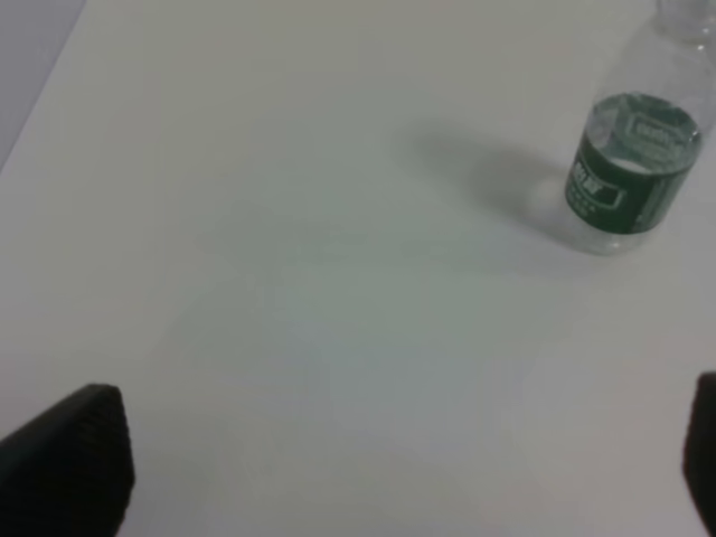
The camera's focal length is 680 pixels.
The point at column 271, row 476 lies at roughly 33.6cm from the camera.
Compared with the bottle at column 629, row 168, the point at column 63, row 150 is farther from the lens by 12.3cm.
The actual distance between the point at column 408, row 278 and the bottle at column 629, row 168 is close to 13.6cm.
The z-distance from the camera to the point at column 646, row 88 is 35.0cm.
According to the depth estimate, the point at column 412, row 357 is 37.6cm from the camera.
